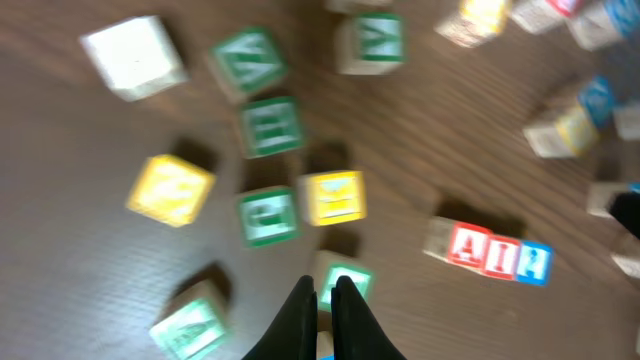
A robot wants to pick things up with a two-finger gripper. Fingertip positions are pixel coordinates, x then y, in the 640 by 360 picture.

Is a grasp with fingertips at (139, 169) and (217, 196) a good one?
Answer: Yes

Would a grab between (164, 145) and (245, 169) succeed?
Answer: No

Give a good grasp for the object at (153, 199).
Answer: [[134, 168], [218, 205]]

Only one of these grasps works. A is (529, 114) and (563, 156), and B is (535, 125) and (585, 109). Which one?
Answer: A

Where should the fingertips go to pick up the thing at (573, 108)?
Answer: [[527, 147], [576, 73]]

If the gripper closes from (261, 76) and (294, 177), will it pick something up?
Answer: No

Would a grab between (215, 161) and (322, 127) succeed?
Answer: Yes

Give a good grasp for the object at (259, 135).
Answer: [[224, 139], [306, 123]]

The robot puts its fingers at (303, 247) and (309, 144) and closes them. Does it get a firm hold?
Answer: No

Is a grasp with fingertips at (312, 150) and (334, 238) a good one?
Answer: Yes

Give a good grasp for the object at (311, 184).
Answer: [[321, 151], [327, 238]]

